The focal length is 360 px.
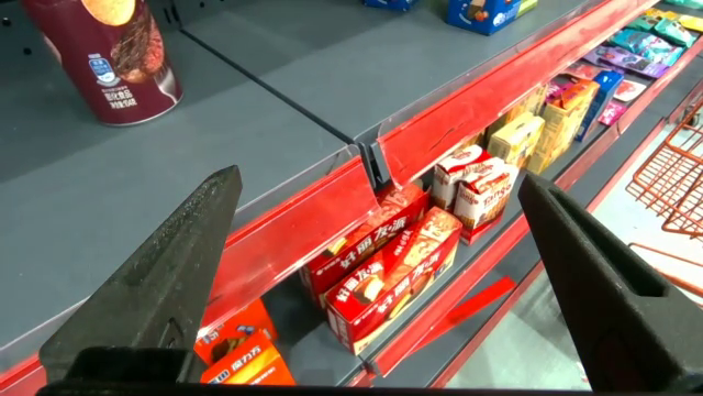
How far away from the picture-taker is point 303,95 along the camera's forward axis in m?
0.26

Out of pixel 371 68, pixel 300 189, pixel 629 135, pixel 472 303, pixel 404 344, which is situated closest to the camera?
pixel 300 189

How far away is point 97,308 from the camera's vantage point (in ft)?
0.24

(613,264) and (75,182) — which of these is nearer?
(613,264)

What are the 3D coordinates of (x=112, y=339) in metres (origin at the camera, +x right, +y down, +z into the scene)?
(-0.045, 0.026, 0.068)

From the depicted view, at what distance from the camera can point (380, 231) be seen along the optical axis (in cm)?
58.8

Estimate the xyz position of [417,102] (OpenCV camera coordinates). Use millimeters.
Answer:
(47, -69, 247)

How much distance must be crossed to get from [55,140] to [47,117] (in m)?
0.04

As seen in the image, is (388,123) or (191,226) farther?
(388,123)

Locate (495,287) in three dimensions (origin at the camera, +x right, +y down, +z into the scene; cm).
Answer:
(42.4, 24.4, 104.1)

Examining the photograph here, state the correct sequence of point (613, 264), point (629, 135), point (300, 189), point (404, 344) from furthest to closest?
point (629, 135) → point (404, 344) → point (300, 189) → point (613, 264)

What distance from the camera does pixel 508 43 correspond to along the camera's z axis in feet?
0.99

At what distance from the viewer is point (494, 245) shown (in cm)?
67.7

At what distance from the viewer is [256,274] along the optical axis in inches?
8.21

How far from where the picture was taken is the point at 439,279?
642 millimetres

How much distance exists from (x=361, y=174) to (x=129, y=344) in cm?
17.9

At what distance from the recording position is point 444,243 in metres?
0.56

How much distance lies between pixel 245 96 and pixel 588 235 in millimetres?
239

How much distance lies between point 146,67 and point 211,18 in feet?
0.52

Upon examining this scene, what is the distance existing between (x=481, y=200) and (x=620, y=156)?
114.7cm

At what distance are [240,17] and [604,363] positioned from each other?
40.0 centimetres

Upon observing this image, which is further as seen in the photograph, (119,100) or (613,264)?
(119,100)

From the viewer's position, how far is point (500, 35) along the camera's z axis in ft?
1.02
